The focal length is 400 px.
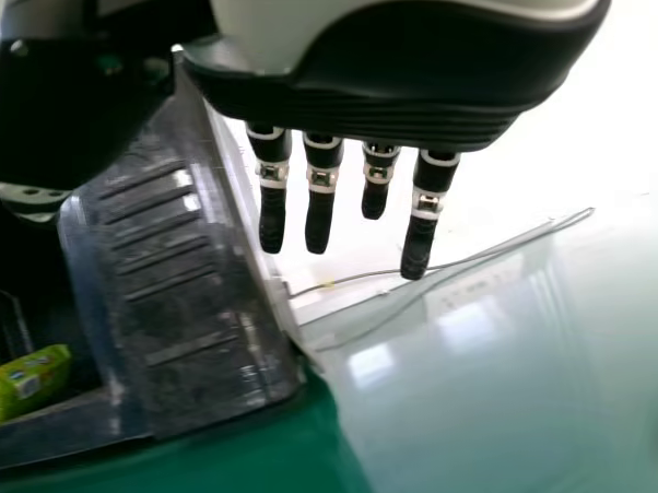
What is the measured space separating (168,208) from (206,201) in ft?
0.082

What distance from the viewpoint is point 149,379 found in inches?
9.26

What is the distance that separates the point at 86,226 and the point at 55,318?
380 millimetres

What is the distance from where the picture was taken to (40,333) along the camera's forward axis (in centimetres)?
50.0

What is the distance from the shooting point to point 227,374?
0.241 meters

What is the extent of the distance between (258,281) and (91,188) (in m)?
0.131

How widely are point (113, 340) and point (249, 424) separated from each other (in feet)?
0.359

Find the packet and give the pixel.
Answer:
(30, 383)

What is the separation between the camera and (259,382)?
0.243m

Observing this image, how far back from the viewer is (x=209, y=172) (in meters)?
0.255

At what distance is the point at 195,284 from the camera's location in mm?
245

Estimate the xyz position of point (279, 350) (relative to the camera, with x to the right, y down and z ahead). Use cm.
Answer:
(-3.2, 6.6, 25.1)

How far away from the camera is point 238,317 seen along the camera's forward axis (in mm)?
247

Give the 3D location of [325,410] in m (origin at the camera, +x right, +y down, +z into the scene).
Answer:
(-0.003, 0.116, 0.271)

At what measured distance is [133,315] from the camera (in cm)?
24.0
